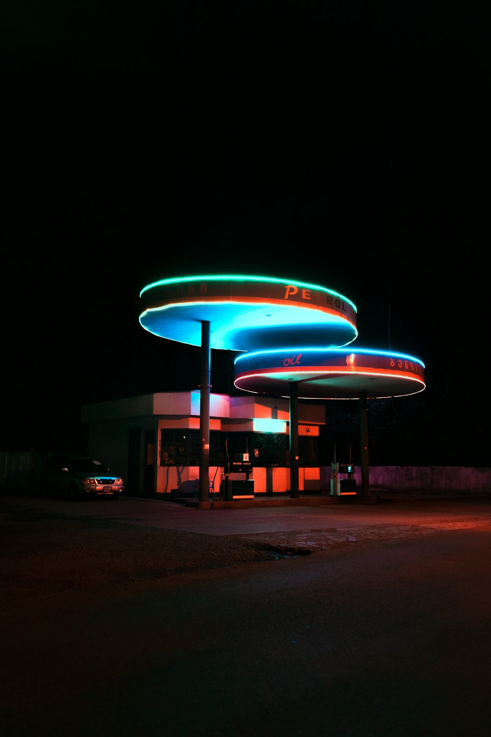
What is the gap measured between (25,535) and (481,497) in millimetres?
25313

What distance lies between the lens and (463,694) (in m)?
4.31

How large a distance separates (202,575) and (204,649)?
3.78 metres

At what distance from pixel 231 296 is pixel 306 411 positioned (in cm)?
1309

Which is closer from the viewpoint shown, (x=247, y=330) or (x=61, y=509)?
(x=61, y=509)

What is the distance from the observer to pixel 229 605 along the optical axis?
23.2 feet

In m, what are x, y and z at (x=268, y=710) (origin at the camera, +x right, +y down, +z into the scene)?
(0.15, 2.22, 4.07)

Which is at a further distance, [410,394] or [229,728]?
[410,394]

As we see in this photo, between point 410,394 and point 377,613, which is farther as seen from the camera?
point 410,394

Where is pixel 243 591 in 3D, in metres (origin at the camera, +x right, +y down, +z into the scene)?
(-0.02, 2.79, 7.86)

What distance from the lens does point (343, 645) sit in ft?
18.1

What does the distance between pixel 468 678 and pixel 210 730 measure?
2059mm

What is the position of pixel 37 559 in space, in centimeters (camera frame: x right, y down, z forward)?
(-332, 305, 1002)

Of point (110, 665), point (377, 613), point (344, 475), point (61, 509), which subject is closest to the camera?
point (110, 665)

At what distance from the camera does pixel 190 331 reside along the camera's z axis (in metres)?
24.0

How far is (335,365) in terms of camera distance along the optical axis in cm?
2272

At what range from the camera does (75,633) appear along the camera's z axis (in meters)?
5.95

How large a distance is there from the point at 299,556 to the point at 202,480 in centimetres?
1111

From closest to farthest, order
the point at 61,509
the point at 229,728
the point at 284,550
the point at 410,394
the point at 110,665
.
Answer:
the point at 229,728
the point at 110,665
the point at 284,550
the point at 61,509
the point at 410,394

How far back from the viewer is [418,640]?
563cm

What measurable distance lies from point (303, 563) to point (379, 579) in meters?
1.81

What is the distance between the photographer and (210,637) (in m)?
5.76

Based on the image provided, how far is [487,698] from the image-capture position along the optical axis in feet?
13.9
